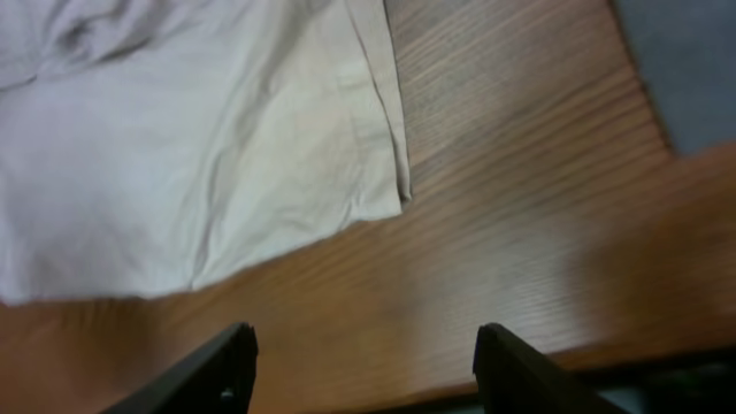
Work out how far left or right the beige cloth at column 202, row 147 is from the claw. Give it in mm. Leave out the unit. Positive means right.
-144
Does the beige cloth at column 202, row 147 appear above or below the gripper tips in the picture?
above
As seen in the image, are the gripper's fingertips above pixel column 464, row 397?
yes
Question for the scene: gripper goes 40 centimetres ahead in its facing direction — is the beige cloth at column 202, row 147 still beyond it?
no
